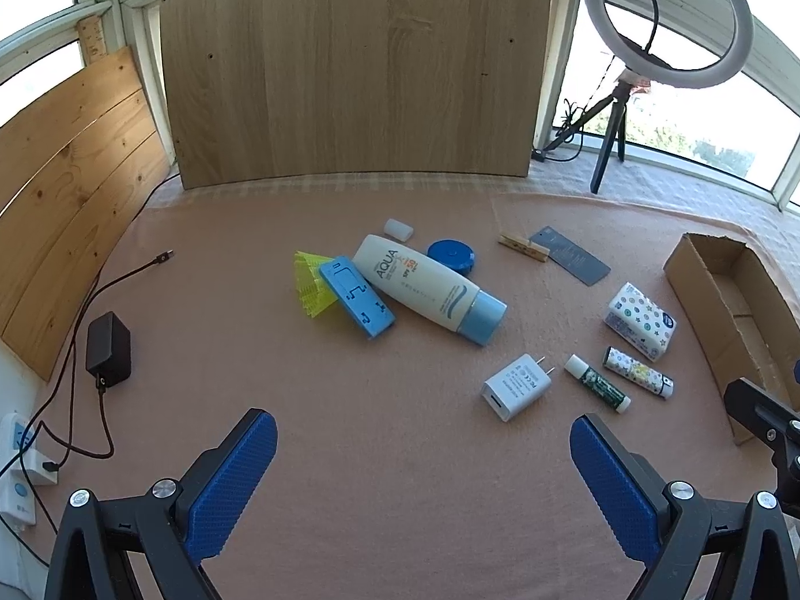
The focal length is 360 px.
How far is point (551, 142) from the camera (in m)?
0.56
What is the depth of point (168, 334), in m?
0.30
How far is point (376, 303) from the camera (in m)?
0.31
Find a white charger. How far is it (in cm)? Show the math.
Position in the image: (520, 381)
Edge pixels: (506, 366), (533, 401)
Apparent size = √((533 − 506)² + (401 − 366)²) = 44 px
Physical size ≈ 3.5 cm
Distance = focal length × physical size ÷ apparent size = 360 × 3.5 ÷ 44 = 28.6 cm
